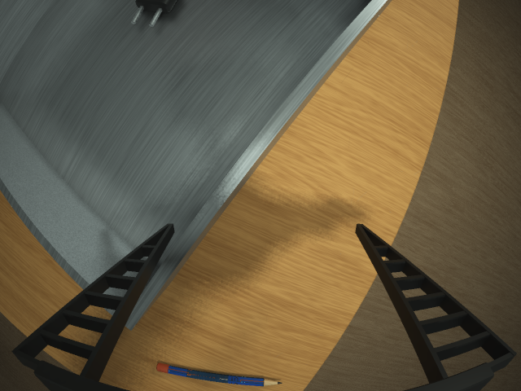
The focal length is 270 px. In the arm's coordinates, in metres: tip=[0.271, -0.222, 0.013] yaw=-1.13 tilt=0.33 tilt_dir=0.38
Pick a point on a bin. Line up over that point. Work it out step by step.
Bin: pixel (152, 116)
Going straight down, the gripper lands at: (263, 217)
Offset right in the image ≈ -0.085 m
Offset up in the image ≈ 0.076 m
Image right, in the arm's axes = (cos(yaw), sin(yaw)) = (cos(-1.13), sin(-1.13)) = (0.427, -0.904)
Image up, in the arm's axes = (-sin(yaw), cos(yaw)) = (0.904, 0.427)
Move = offset right * image right + offset up * image up = -0.085 * (0.427, -0.904) + 0.076 * (0.904, 0.427) = (0.032, 0.109) m
New position = tip + move = (0.271, -0.222) + (0.032, 0.109) = (0.303, -0.113) m
Distance to move = sqrt(0.032^2 + 0.109^2) = 0.114 m
Lined up before moving (within 0.02 m)? 0.114 >= 0.02, so no
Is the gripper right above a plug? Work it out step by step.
Plug: pixel (153, 7)
Going straight down, the gripper lands at: (263, 217)
Offset right in the image ≈ -0.092 m
Offset up in the image ≈ 0.175 m
Image right, in the arm's axes = (cos(yaw), sin(yaw)) = (cos(-1.13), sin(-1.13)) = (0.427, -0.904)
Image up, in the arm's axes = (-sin(yaw), cos(yaw)) = (0.904, 0.427)
Move = offset right * image right + offset up * image up = -0.092 * (0.427, -0.904) + 0.175 * (0.904, 0.427) = (0.119, 0.158) m
New position = tip + move = (0.271, -0.222) + (0.119, 0.158) = (0.390, -0.064) m
Distance to move = sqrt(0.119^2 + 0.158^2) = 0.198 m
Lined up (within 0.02 m)? 0.198 >= 0.02, so no
